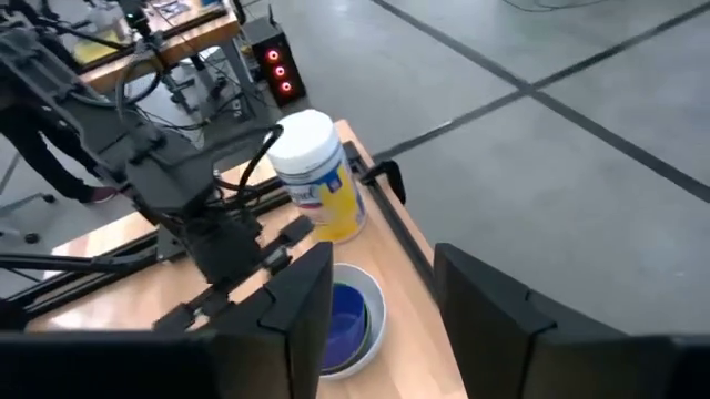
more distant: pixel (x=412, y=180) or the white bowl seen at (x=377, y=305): pixel (x=412, y=180)
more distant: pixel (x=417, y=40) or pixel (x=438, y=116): pixel (x=417, y=40)
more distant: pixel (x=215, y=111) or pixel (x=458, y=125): pixel (x=215, y=111)
